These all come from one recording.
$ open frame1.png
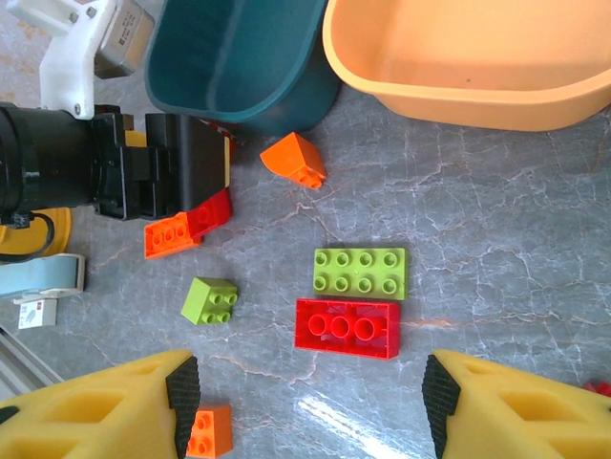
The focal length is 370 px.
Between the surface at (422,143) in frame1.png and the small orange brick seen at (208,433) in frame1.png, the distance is 254 millimetres.
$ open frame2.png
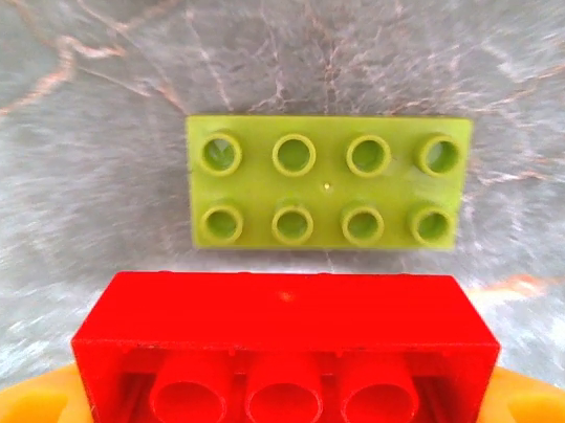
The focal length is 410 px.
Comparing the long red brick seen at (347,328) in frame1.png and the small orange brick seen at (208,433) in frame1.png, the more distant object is the small orange brick.
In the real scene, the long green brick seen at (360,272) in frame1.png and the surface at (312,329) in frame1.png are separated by 47 millimetres, point to point.
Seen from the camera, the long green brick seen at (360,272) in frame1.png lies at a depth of 240 millimetres.
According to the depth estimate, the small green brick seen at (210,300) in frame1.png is 278 millimetres from the camera.
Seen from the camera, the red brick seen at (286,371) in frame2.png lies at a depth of 67 millimetres.
